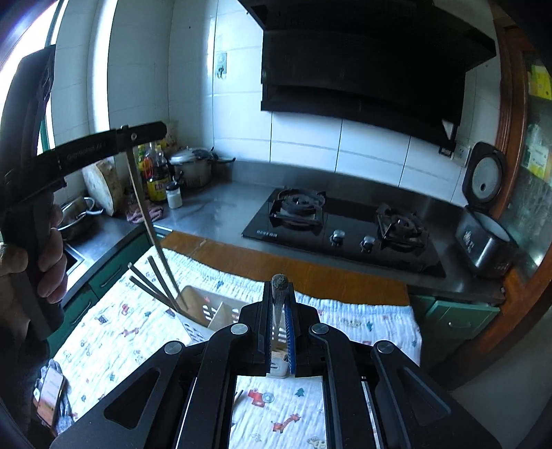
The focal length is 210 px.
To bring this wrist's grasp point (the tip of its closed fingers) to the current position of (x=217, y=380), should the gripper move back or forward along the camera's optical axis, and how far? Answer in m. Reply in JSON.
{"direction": "back", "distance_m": 0.076}

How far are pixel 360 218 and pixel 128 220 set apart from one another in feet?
3.259

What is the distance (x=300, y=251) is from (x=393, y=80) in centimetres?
77.5

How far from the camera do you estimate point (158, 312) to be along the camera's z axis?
428 millimetres

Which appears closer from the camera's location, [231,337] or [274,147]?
[231,337]

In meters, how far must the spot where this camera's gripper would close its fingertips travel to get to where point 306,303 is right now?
0.378

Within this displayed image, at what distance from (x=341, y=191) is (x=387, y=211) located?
0.863ft

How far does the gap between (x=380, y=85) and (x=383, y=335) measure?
0.867 meters

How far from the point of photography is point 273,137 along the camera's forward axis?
96.9cm

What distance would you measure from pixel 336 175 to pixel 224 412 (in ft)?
3.344

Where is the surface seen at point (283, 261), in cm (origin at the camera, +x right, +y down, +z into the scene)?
(2.3, 7.5, 61.2)

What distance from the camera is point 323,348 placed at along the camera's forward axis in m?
0.073

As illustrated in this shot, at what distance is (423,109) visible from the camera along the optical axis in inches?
23.66

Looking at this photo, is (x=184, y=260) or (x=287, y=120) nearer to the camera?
(x=184, y=260)

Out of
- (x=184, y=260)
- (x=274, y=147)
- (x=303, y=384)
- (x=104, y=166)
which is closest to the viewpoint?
(x=303, y=384)

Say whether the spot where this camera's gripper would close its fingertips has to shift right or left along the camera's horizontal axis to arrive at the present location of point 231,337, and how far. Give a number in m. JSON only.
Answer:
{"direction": "left", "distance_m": 0.018}

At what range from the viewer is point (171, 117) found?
1.033m

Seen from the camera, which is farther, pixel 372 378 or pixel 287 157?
pixel 287 157

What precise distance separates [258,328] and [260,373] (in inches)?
0.78

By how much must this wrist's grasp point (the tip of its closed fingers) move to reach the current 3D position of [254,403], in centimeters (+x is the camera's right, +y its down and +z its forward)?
(-3.7, 25.6, 15.5)

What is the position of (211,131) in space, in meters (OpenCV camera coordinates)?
(-0.348, -0.566, 1.033)

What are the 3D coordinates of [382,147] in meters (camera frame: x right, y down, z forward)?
(0.496, -0.404, 0.830)

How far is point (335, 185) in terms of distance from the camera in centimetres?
98.2

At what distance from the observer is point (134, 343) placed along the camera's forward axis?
13.68 inches

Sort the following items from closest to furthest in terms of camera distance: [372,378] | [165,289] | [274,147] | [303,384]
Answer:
[372,378] < [165,289] < [303,384] < [274,147]

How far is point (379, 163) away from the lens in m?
0.877

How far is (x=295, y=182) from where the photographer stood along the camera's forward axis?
1.035 m
